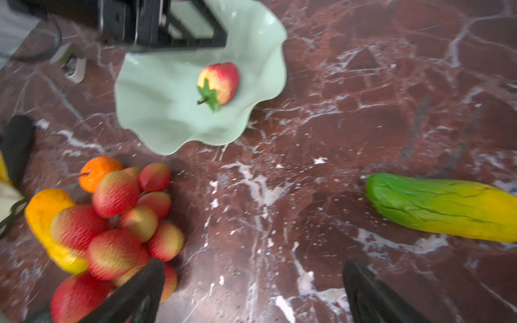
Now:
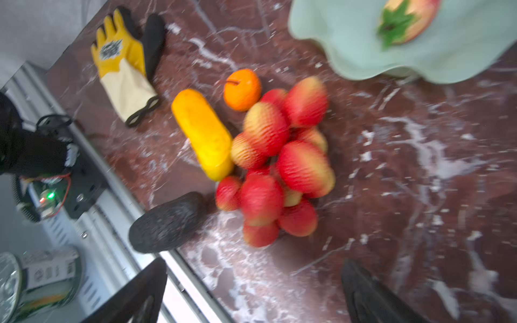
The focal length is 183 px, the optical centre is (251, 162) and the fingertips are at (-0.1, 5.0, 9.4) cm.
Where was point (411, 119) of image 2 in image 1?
[241, 162]
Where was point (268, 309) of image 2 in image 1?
out of view
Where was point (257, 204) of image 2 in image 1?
[63, 309]
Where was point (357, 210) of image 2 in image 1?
[213, 255]
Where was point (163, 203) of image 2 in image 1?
[31, 316]
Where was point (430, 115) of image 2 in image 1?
[253, 155]
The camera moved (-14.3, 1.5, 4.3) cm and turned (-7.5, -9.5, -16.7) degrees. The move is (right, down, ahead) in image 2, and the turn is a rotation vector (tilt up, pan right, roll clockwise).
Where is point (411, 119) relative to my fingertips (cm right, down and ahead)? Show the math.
In image 1: (241, 162)
Lens distortion: small
Without the rotation = (241, 162) rotated by (7.5, 9.5, 16.7) degrees = (275, 140)
Disparity in x = 275 - 411 = -136 px
Pixels from centre = 275 - 251 = 24 px
Depth = (focal length × move right - pixels from centre × move ahead) / disparity = (183 × (-14.3) - 24 × 4.3) / (-136) = (-2616.9 - 103.2) / (-136) = -2720.1 / (-136) = 20.0 cm
Right of the camera ≈ 17.6 cm
Down from the camera ≈ -4.4 cm
From the fingertips = (right, down, depth) - fingertips = (17.6, -4.4, 20.0) - (-0.1, 5.0, 9.4) = (17.7, -9.4, 10.6) cm
Between the fingers? no
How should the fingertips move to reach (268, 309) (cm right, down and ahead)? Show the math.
In image 1: out of view, so can't triangulate
Estimated depth ≈ 19.0 cm
Right of the camera ≈ 1.8 cm
Down from the camera ≈ 14.4 cm
From the fingertips = (right, down, depth) - fingertips = (1.8, 14.4, 19.0) - (-0.1, 5.0, 9.4) = (1.9, 9.4, 9.6) cm
Between the fingers? no
